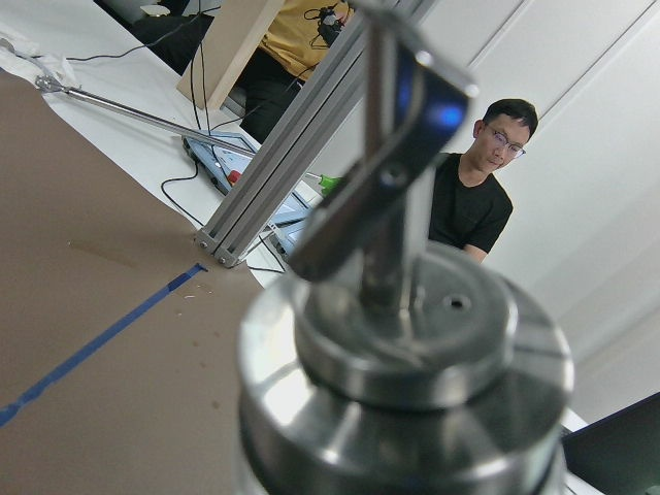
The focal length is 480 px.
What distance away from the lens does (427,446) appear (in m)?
0.109

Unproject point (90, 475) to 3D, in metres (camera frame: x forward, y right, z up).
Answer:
(0.366, -0.186, -0.177)

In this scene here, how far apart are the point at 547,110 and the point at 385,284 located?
2.461 meters

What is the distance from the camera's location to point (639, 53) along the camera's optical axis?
2.101 meters

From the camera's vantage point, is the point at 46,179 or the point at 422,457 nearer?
the point at 422,457

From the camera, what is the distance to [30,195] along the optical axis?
1.753 ft

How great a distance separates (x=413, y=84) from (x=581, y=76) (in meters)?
2.488

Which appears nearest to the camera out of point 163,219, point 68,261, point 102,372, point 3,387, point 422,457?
point 422,457

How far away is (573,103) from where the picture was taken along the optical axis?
2235 millimetres

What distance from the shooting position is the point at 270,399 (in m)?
0.119

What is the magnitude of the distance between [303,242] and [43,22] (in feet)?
3.987

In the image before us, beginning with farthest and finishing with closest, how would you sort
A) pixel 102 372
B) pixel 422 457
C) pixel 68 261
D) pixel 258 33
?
pixel 258 33 > pixel 68 261 > pixel 102 372 > pixel 422 457

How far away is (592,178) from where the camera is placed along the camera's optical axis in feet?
7.552

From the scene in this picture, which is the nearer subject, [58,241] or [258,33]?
[58,241]

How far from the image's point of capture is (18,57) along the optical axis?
86.4cm

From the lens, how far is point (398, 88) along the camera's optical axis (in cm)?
10.6

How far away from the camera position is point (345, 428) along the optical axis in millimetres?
113

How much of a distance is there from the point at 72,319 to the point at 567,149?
7.772 feet

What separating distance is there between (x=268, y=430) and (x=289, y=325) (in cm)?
2.9

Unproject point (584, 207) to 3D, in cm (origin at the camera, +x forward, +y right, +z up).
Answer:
(234.6, 124.5, 18.8)

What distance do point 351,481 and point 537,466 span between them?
4.5 centimetres

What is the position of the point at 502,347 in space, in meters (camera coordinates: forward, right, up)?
(0.118, 0.042, -0.025)

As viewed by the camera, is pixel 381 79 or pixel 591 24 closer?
pixel 381 79
